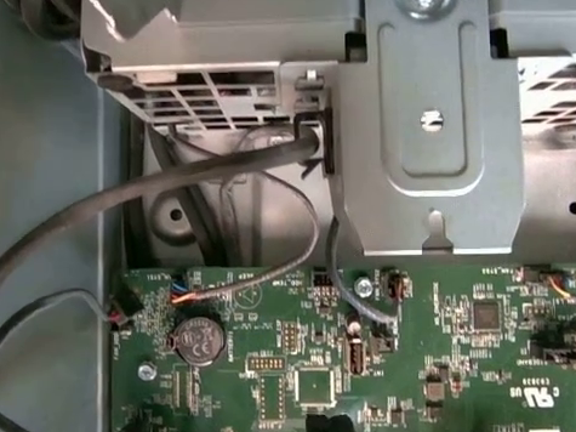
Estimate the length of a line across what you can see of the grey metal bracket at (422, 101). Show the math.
Actual span ~ 4.9 cm
Edge pixels: (335, 101), (518, 101)
Span in pixels = 518 - 335 = 183 px
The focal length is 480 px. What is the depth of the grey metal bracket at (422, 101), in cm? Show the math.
Depth = focal length * actual span / span in pixels = 480 * 4.9 / 183 = 12.9 cm
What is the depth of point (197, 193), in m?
0.227
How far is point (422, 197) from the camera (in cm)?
12.8
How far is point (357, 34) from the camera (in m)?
0.136
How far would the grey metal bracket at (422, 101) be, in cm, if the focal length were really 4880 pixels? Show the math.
Depth = focal length * actual span / span in pixels = 4880 * 4.9 / 183 = 130.7 cm
